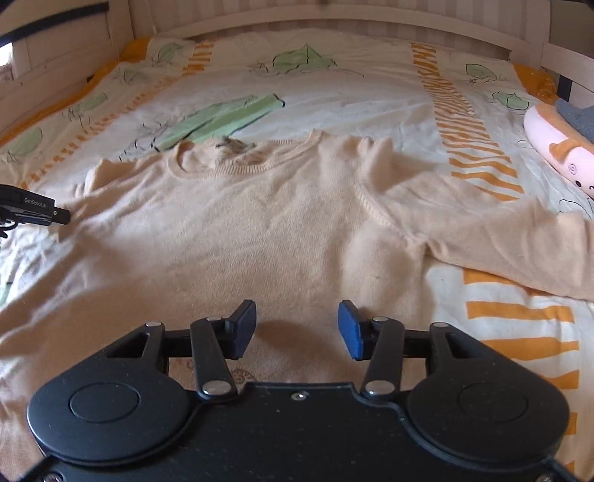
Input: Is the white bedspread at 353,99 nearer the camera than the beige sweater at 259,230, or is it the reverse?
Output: the beige sweater
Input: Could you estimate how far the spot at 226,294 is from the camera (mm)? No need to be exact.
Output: approx. 167 mm
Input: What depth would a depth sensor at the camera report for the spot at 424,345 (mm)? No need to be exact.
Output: approx. 84 mm
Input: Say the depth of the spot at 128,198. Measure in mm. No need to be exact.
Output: approx. 256 mm
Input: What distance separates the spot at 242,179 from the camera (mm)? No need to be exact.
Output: approx. 253 mm
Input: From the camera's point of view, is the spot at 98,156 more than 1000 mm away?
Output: no
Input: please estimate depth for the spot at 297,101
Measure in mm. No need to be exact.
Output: approx. 452 mm
